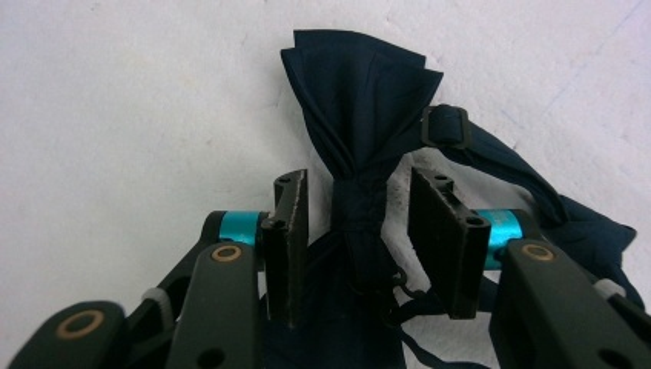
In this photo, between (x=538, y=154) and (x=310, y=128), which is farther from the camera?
(x=538, y=154)

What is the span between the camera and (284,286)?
71 mm

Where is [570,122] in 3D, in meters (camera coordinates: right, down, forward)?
(0.090, -0.023, 0.121)

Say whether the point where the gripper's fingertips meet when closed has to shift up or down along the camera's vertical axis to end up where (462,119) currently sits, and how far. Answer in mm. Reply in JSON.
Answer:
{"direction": "up", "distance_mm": 23}

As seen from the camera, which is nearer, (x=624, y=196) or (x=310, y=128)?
(x=310, y=128)

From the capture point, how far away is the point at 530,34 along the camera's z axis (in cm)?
12.5

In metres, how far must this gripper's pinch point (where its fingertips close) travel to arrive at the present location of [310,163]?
0.021

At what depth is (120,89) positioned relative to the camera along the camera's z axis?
0.409 ft

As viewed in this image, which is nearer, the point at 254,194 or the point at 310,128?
the point at 310,128

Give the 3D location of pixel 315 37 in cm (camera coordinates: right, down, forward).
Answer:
(-0.3, -4.3, 9.7)

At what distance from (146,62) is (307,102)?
0.075 m

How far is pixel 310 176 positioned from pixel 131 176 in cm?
6.6

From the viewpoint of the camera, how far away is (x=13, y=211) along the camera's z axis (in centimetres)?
12.1

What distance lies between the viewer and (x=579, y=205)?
3.75 inches

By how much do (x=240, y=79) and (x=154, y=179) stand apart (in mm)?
48

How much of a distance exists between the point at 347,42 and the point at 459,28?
56mm

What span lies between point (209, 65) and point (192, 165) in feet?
0.126

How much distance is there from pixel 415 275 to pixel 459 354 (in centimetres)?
3.4

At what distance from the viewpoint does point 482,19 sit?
0.126 metres

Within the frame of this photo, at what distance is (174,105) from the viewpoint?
0.407 ft

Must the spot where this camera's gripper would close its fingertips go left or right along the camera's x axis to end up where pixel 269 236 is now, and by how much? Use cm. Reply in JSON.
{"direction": "left", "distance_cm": 2.1}

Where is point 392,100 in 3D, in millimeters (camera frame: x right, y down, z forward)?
(19, -24, 95)

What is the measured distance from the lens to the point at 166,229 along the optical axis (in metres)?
0.119

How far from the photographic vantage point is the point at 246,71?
12.5 cm

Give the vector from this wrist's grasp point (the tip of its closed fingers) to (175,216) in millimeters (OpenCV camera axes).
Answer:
(-63, 5, 7)
